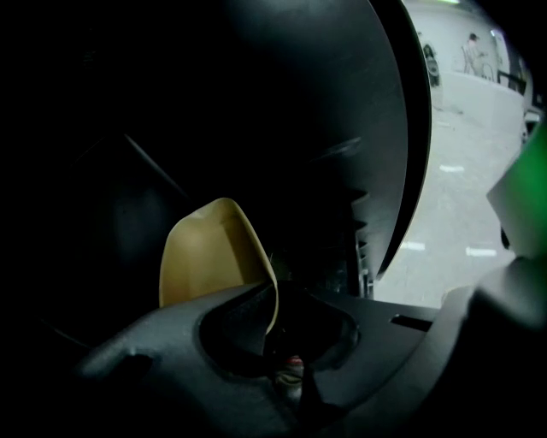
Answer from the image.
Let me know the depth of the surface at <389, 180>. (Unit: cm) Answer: Roughly 11 cm.
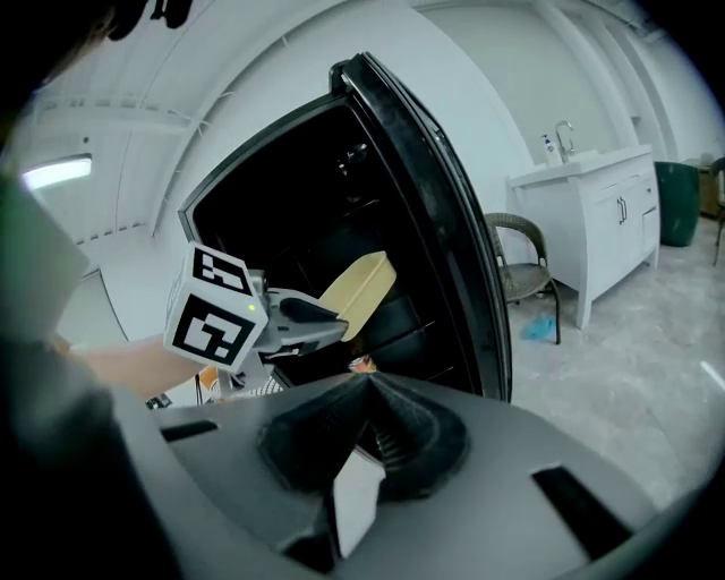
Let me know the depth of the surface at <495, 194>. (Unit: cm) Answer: Roughly 79 cm.
